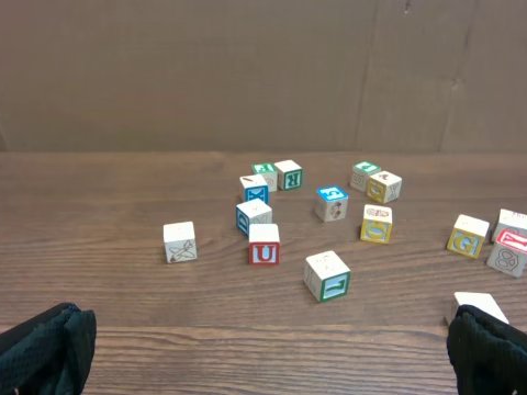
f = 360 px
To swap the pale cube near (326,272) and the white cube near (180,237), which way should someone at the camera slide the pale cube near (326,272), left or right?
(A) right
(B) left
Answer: (B) left
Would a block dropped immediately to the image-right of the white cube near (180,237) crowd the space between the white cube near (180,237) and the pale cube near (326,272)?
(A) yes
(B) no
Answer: (A) yes
